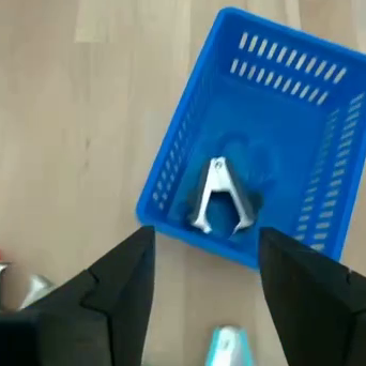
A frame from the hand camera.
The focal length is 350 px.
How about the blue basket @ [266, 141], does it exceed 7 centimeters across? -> yes
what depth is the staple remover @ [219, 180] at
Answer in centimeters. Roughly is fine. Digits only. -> 24
